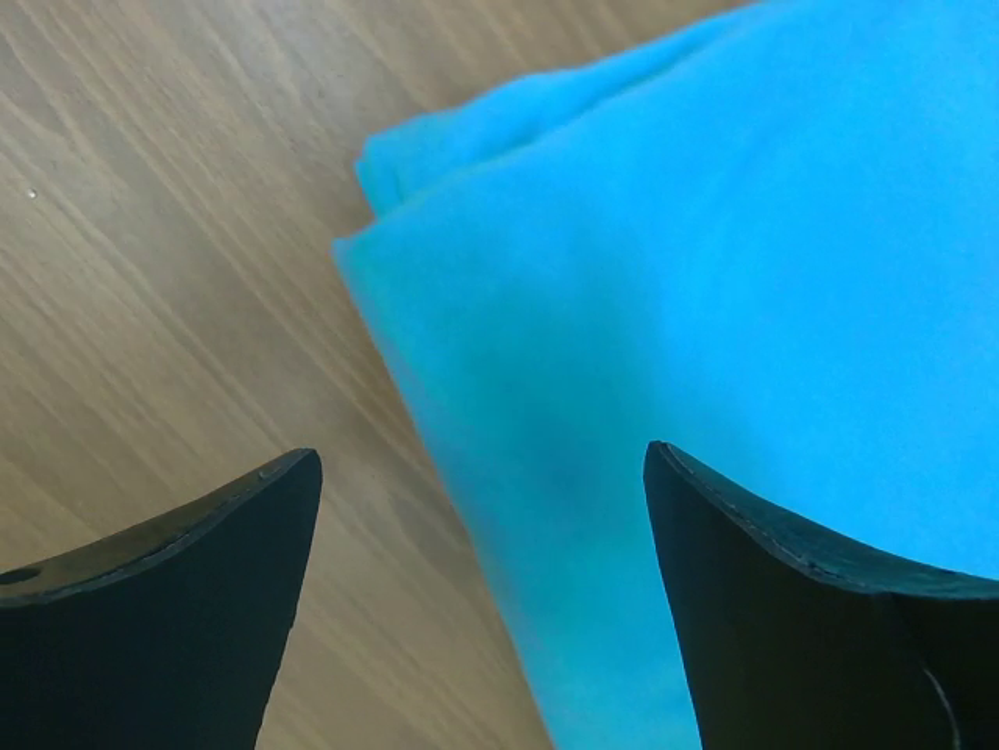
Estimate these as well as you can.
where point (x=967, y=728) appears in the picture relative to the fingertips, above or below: below
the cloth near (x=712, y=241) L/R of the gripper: right
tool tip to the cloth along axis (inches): 2.7
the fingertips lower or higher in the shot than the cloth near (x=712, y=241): lower
